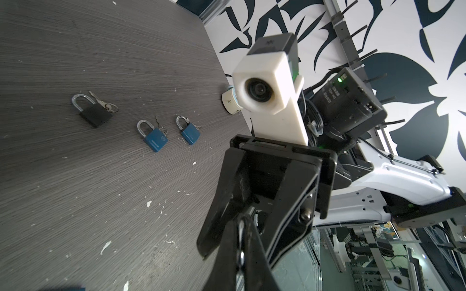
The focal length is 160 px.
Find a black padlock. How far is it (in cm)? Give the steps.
Location: (96, 114)
Endpoints: (83, 117), (95, 102)
Apparent span = √((95 − 83)² + (117 − 102)²) = 19 px
True span ≈ 2.8 cm
Distance = focal length × true span / apparent span = 160 × 2.8 / 19 = 23.6 cm
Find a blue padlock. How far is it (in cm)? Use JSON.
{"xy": [156, 140], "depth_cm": 32.5}
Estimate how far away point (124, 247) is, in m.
0.241
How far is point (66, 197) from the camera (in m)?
0.210
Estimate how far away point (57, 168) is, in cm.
21.2
